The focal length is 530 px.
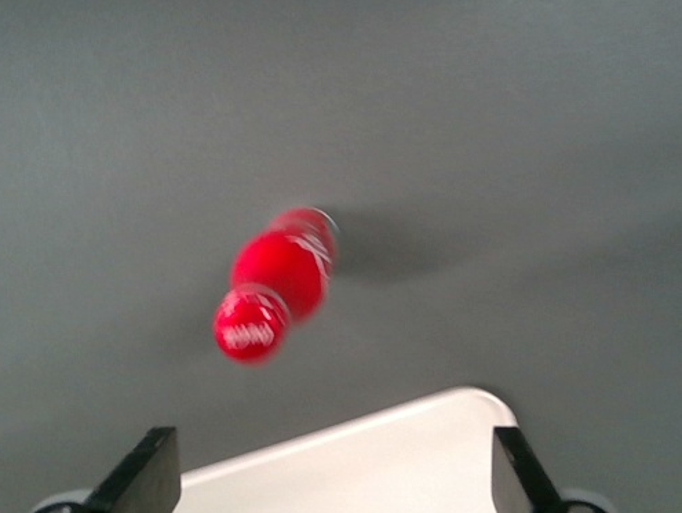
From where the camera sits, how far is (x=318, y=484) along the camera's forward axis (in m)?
0.435

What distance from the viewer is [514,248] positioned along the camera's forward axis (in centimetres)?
39.1

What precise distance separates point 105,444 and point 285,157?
0.907ft

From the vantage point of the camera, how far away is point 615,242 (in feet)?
1.270

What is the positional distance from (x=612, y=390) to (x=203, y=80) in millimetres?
390

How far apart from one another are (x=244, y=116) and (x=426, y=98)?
129 mm

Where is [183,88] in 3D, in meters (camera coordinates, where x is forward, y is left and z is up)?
(0.377, 0.110, 0.118)

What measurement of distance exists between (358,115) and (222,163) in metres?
0.104

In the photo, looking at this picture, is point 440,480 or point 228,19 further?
point 440,480

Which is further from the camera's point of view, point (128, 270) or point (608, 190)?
point (128, 270)

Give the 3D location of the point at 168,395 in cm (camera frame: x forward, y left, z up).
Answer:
(42.7, 13.6, -11.0)

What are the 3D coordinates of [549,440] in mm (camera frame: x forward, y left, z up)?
(423, -169, -150)

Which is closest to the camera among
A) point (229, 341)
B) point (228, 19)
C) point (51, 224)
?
point (229, 341)

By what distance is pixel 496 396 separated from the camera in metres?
0.417

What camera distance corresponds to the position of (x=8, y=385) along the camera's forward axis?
0.432m

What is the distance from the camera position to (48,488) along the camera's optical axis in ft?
1.474

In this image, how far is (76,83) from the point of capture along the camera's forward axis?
380mm

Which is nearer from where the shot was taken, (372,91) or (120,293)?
(372,91)

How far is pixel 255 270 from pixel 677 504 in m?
0.411

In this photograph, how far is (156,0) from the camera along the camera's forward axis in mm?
365

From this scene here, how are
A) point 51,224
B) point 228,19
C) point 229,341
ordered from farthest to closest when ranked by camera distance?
1. point 51,224
2. point 228,19
3. point 229,341

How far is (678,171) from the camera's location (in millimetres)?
374

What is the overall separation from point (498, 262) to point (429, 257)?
0.171 feet
